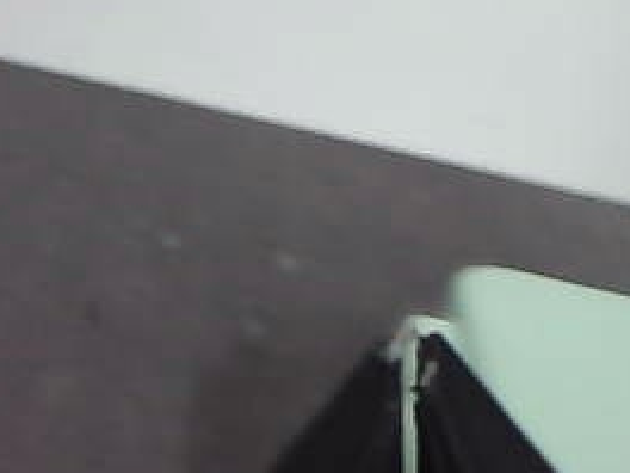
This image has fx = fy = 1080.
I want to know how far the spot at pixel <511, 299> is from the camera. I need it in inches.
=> Around 17.5 inches.
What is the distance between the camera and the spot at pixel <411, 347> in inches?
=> Around 4.6 inches.
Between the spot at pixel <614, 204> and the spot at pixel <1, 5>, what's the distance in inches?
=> Around 18.1 inches.
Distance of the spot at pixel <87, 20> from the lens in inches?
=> Around 29.2 inches.
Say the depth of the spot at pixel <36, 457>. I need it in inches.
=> Around 17.0 inches.
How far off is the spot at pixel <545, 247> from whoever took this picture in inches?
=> Around 27.7 inches.
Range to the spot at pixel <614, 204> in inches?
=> Around 31.7 inches.
